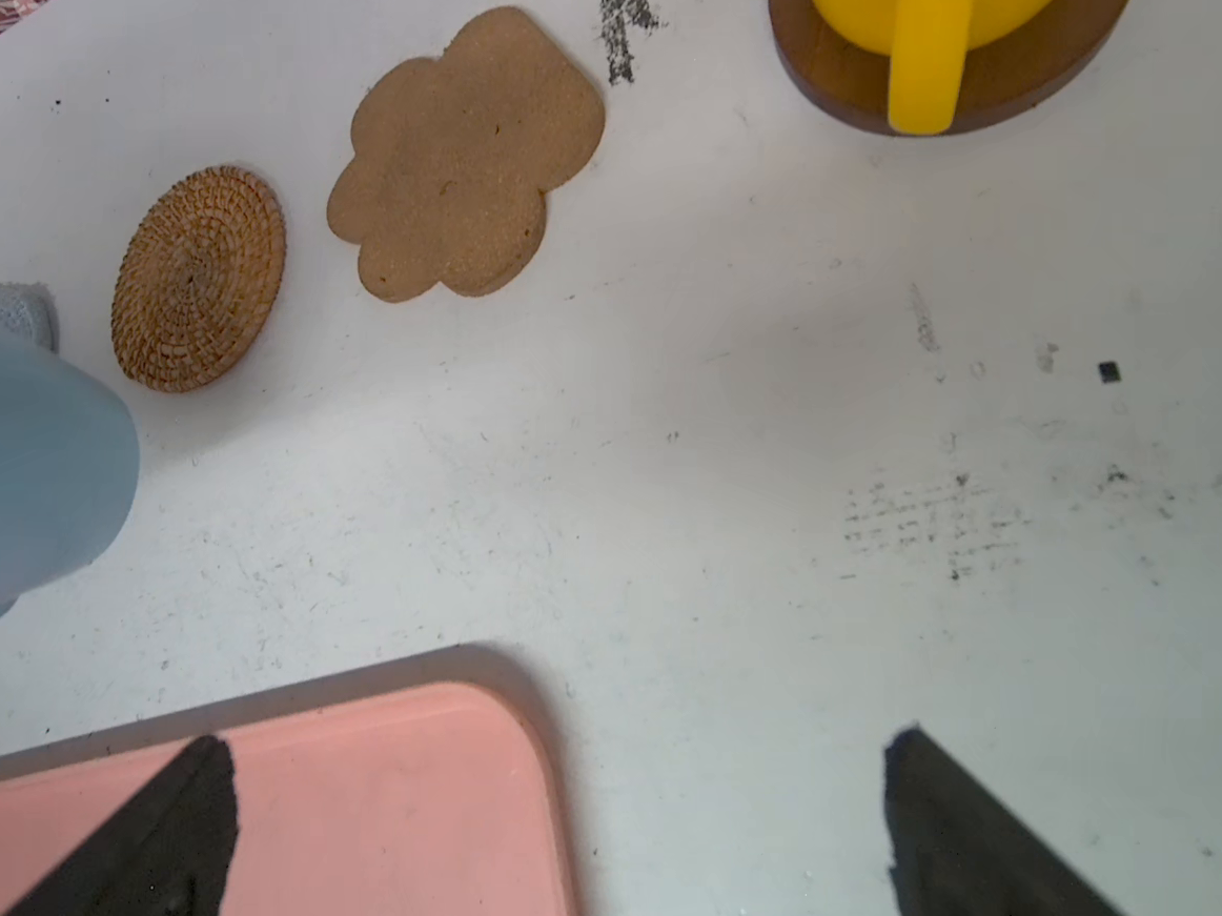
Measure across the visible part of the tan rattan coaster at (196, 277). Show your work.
Real size ≈ 10.7 cm
Edge pixels: (146, 385), (252, 172)
Size in the image = √((252 - 146)² + (385 - 172)²) = 238 px
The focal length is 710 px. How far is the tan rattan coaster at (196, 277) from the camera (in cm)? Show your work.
Depth = focal length × real size / size in the image = 710 × 10.7 / 238 = 31.9 cm
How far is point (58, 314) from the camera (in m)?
0.381
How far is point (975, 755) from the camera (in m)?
0.188
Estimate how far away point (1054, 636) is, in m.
0.188
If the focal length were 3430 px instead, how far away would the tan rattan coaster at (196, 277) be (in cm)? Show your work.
Depth = focal length × real size / size in the image = 3430 × 10.7 / 238 = 154.2 cm
